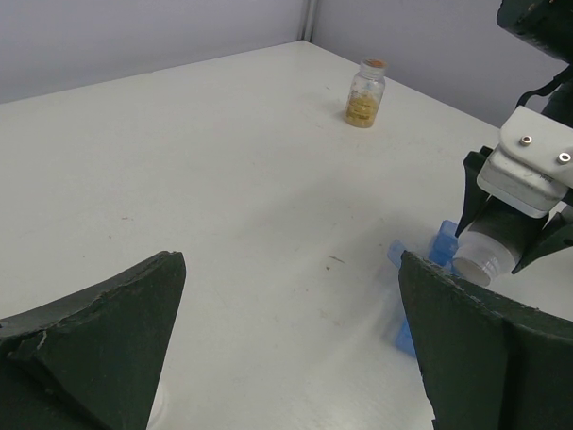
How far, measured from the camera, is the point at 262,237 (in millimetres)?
381

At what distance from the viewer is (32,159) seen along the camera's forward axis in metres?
0.419

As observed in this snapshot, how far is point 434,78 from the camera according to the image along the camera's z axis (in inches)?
28.98

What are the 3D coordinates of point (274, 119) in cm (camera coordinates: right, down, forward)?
(-1.9, -14.6, 56.5)

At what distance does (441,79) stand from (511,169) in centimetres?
61.3

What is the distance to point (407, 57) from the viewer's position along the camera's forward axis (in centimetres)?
75.6

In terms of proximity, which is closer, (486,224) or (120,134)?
(486,224)

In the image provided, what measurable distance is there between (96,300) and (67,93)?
55.8 cm

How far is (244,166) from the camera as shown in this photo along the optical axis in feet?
1.530

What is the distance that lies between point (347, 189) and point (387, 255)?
11.3cm

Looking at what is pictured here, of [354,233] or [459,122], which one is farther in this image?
[459,122]

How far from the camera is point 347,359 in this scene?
29.5cm

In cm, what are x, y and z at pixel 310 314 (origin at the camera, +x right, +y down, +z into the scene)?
(2.0, 8.6, 32.1)

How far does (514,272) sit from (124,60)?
633mm

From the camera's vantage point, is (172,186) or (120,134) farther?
(120,134)

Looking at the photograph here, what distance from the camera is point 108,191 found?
39.9 cm

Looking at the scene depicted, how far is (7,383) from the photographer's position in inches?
2.33

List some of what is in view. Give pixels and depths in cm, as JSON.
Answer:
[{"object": "small amber jar", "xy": [365, 93], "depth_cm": 55.4}]
